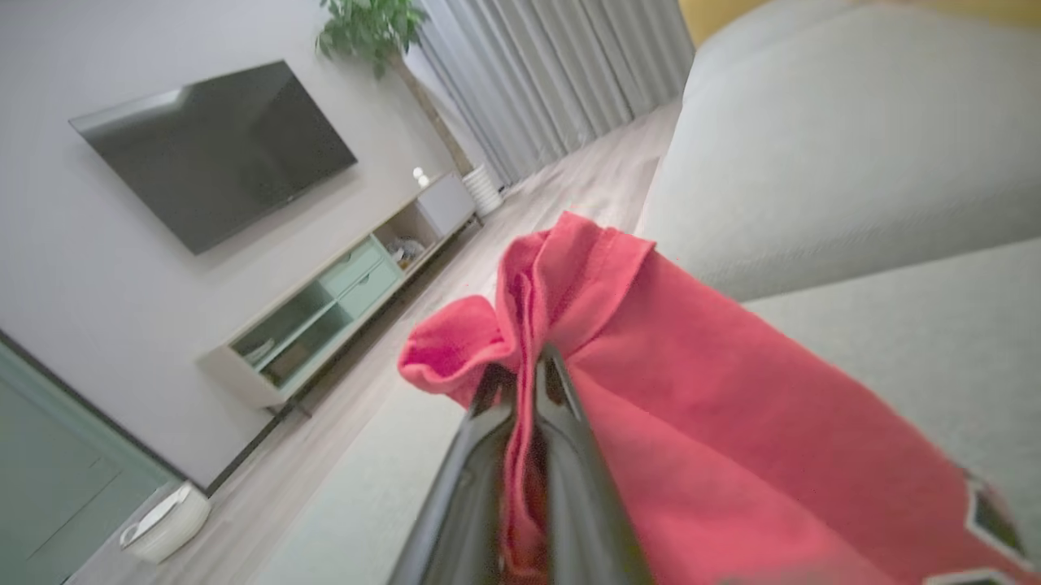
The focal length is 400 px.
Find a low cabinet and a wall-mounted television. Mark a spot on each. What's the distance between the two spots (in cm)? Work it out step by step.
Low cabinet: pixel (341, 301), depth ≈ 211.4 cm
Wall-mounted television: pixel (215, 146), depth ≈ 199.1 cm
Gap in the image plane ≈ 99.4 cm
Depth gap = 211.4 − 199.1 = 12.3 cm
Total distance = √(gap in the image plane² + depth gap²) = √(99.4² + 12.3²) = 100.2 cm
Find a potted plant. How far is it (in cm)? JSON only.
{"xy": [370, 25], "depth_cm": 273.9}
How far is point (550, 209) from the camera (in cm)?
243.8
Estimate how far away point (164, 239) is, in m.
1.825
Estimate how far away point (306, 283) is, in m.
1.978
